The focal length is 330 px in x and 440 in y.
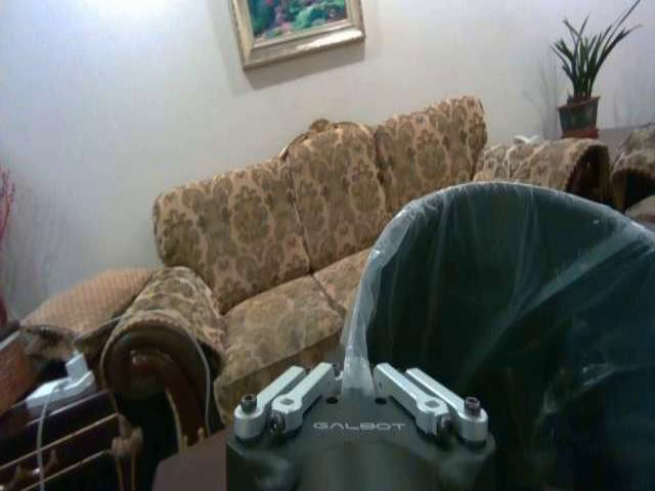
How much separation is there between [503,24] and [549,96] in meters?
0.619

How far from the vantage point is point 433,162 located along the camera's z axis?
2028 millimetres

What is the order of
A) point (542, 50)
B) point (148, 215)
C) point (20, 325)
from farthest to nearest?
point (542, 50), point (148, 215), point (20, 325)

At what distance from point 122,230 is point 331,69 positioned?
146.6cm

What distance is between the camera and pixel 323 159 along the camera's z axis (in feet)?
6.286

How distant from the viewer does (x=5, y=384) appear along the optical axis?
1255 millimetres

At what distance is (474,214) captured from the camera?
28.7 centimetres

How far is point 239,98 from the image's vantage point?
2.015m

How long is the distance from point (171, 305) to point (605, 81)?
353.5 centimetres

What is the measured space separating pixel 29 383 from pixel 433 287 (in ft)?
5.761

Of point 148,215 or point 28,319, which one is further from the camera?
point 148,215

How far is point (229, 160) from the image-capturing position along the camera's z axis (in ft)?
6.696

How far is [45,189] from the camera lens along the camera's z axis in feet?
5.876

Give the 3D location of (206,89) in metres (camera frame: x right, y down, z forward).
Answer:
(-0.738, -0.702, 1.954)

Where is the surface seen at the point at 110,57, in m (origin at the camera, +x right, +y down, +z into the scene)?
(-1.205, -0.777, 1.798)

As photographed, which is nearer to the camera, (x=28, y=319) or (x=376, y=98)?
(x=28, y=319)

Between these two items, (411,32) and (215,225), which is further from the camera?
(411,32)

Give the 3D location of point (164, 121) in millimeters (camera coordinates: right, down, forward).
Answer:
(-966, -551, 1914)

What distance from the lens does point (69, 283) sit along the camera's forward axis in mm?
1875

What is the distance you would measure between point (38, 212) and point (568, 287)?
235.3cm

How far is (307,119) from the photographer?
2.150m

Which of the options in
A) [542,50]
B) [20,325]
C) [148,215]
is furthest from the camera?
[542,50]

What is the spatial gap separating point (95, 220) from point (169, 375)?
3.657 feet
